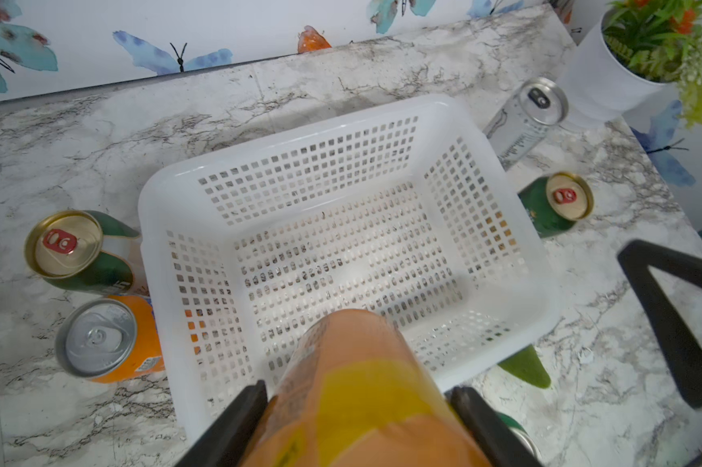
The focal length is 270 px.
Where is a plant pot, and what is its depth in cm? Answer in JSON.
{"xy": [604, 89], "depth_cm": 35.6}
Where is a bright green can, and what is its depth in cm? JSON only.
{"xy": [82, 248], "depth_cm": 21.6}
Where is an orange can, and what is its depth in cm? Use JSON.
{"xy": [107, 344], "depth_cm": 20.1}
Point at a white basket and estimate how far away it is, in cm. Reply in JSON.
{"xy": [362, 210], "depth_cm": 37.4}
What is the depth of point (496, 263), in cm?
31.4
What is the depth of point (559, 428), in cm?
33.5
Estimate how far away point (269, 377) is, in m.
0.308
